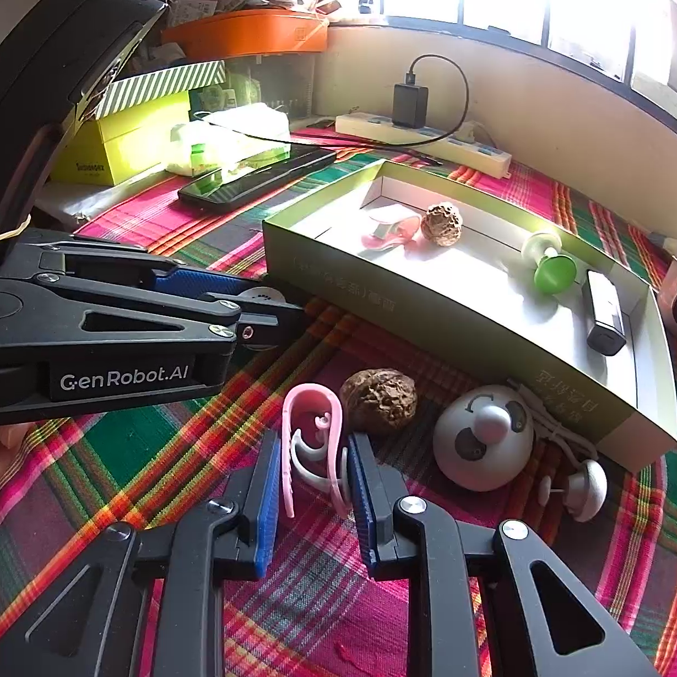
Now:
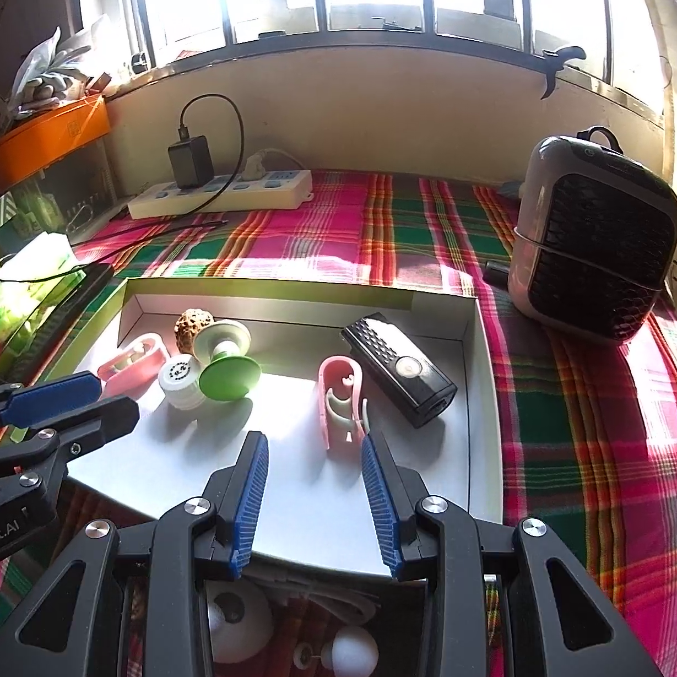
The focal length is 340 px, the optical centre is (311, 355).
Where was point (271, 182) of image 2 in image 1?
[482, 150]
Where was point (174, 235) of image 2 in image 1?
[389, 156]
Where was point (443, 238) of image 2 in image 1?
[610, 249]
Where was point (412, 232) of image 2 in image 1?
[589, 235]
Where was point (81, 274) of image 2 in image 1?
[289, 153]
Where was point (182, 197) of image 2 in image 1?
[397, 130]
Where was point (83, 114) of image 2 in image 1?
[310, 26]
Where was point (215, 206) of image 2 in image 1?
[426, 149]
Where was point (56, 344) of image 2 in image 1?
[272, 191]
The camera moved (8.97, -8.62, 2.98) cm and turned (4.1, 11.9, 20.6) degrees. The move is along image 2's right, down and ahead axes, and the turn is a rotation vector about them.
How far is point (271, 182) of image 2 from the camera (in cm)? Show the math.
Match in image 1: (482, 150)
Lens distortion: too large to triangulate
Depth ≈ 35.0 cm
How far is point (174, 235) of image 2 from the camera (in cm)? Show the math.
Match in image 1: (389, 156)
Lens distortion: too large to triangulate
Depth ≈ 34.8 cm
